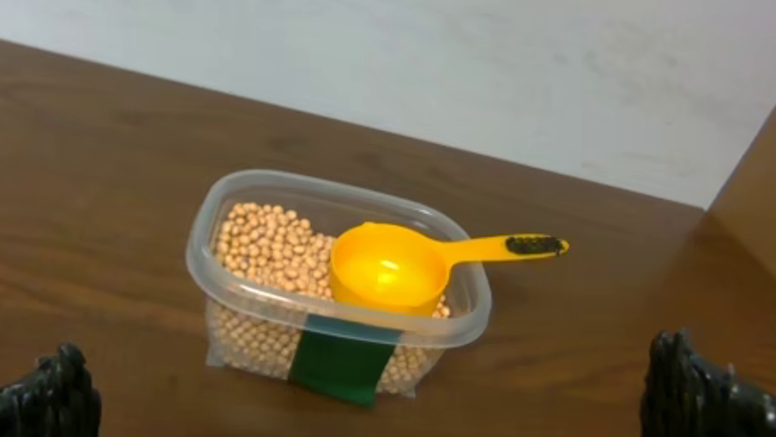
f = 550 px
Only counting the approach direction, the yellow scoop at (392, 263) is forward of the fingertip plane by 19 centimeters.
Relative to the end effector, the yellow scoop at (392, 263) falls on the right.
